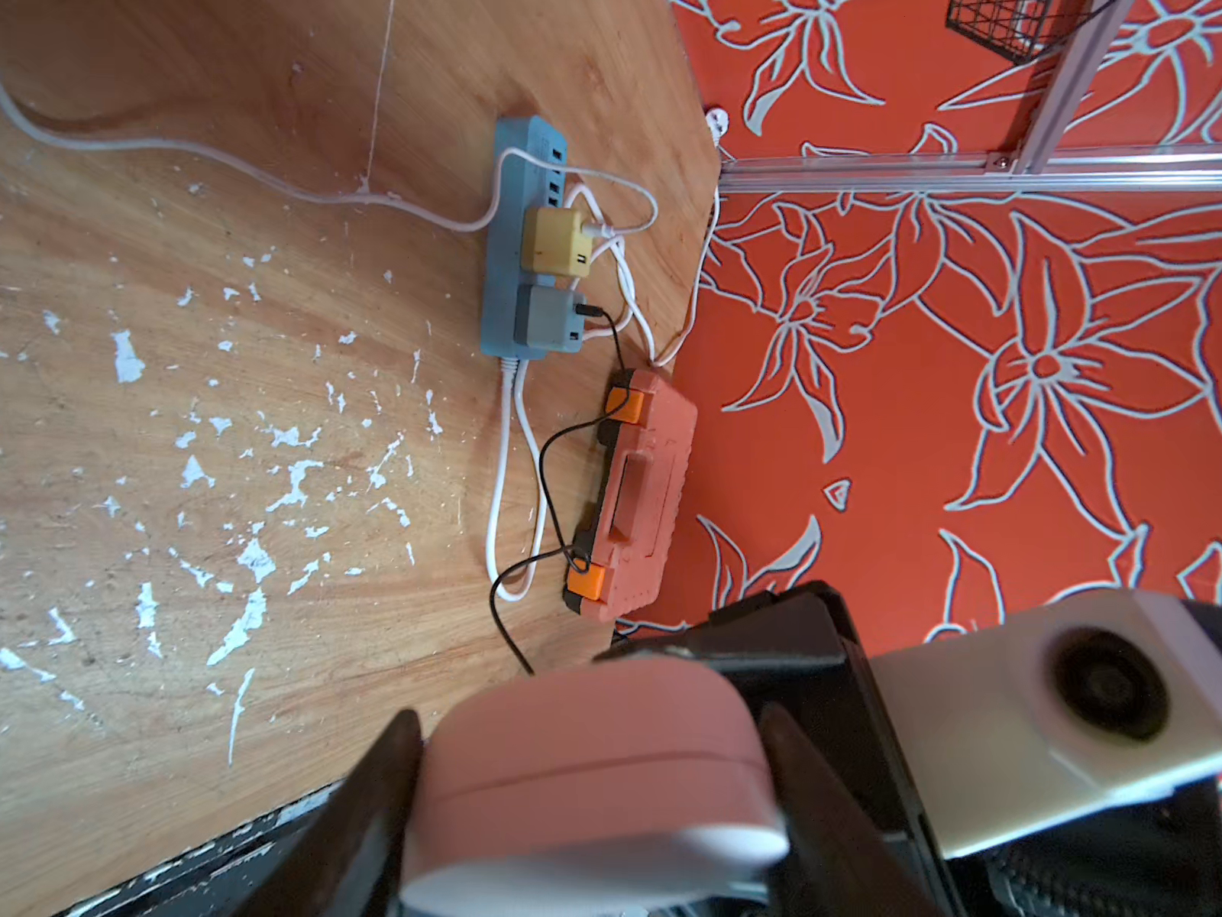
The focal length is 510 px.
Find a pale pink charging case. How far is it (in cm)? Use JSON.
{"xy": [596, 800], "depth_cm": 6.7}
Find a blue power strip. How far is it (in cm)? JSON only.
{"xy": [530, 186], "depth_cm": 36.4}
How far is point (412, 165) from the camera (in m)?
0.312
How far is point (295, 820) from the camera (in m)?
0.330
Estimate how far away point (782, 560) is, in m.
0.751
